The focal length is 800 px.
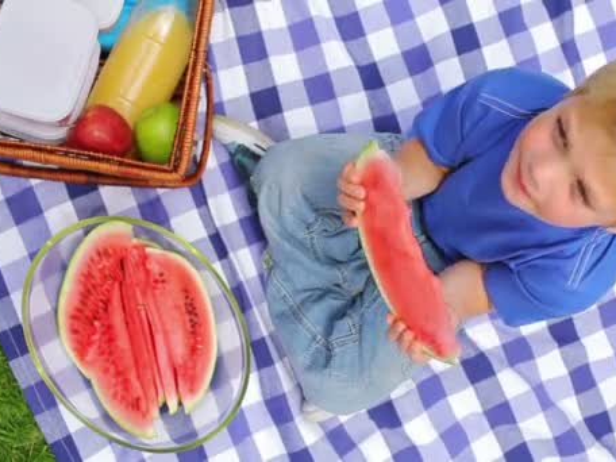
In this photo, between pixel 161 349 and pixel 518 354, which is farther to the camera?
pixel 518 354

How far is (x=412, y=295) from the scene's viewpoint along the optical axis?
1.12 metres

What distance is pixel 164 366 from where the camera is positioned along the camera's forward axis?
1259 mm

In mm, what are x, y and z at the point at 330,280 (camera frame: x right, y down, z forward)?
(38, 85, 1376)

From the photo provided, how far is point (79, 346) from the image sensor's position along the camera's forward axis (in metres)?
1.26

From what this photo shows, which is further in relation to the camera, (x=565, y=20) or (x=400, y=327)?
(x=565, y=20)

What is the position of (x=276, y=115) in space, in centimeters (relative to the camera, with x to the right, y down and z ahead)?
(-6, -22, 149)

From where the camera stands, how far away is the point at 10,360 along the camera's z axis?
141cm

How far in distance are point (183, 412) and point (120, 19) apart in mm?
664

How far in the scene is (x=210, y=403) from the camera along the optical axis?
1.32 metres

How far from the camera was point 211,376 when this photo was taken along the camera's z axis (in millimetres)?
1315

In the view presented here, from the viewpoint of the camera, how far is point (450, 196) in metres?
1.26

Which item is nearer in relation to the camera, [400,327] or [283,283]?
[400,327]

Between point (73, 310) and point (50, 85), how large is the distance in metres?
0.35

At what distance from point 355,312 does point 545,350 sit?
0.41m

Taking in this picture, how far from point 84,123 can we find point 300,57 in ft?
1.46

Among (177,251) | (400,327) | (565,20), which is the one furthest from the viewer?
(565,20)

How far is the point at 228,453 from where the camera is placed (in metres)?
1.42

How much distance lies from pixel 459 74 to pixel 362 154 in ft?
1.78

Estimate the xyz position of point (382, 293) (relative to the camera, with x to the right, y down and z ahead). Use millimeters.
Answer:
(106, 89, 1128)

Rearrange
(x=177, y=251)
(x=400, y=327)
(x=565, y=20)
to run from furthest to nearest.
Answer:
(x=565, y=20) → (x=177, y=251) → (x=400, y=327)

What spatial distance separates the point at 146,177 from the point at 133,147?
142mm

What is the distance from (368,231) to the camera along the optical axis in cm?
112
